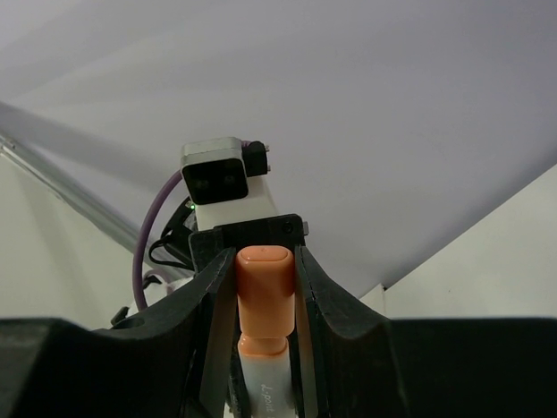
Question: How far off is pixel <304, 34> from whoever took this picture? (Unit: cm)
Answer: 55.9cm.

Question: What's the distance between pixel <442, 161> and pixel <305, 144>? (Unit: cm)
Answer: It's about 23.7cm.

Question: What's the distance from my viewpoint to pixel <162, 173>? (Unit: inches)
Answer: Roughly 28.6in.

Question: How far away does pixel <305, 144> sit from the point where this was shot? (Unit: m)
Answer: Looks like 0.638m.

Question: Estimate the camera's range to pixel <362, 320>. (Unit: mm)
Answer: About 73mm from the camera.

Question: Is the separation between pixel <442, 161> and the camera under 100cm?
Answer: yes

